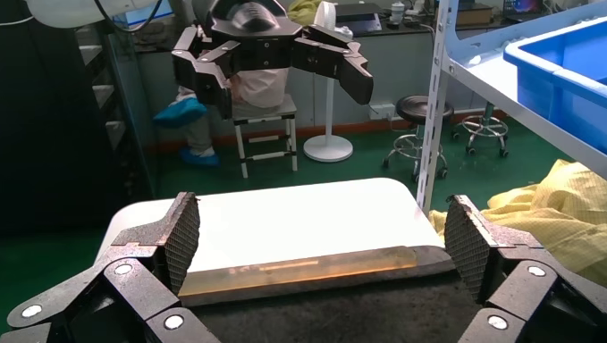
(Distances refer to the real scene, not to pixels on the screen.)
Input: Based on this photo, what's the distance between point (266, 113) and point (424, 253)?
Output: approximately 1.62 metres
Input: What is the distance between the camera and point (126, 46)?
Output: approximately 1.90 metres
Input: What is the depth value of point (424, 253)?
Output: approximately 0.60 metres
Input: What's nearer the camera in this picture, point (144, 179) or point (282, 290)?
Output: point (282, 290)
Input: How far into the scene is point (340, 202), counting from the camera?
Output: approximately 0.74 metres
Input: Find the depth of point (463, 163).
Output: approximately 2.52 metres
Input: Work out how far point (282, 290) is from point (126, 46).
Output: approximately 1.77 metres
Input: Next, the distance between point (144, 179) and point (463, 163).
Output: approximately 1.93 metres
